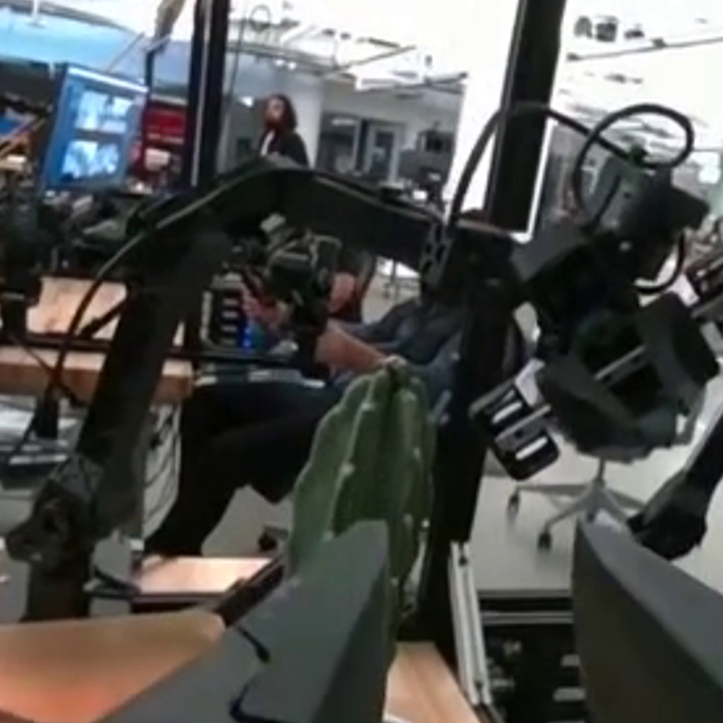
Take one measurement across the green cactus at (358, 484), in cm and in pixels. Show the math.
Actual size ≈ 6.7 cm
Edges: (303, 473), (431, 499)
Size in pixels = sqrt((431 - 303)^2 + (499 - 473)^2) = 131 px
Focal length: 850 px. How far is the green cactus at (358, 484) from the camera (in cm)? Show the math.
Distance from the camera = focal length * actual size / size in pixels = 850 * 6.7 / 131 = 43.5 cm
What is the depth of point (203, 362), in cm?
185.0
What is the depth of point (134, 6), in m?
5.115
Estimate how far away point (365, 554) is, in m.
0.095
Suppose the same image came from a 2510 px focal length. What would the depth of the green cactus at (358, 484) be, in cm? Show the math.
Distance from the camera = focal length * actual size / size in pixels = 2510 * 6.7 / 131 = 128.4 cm
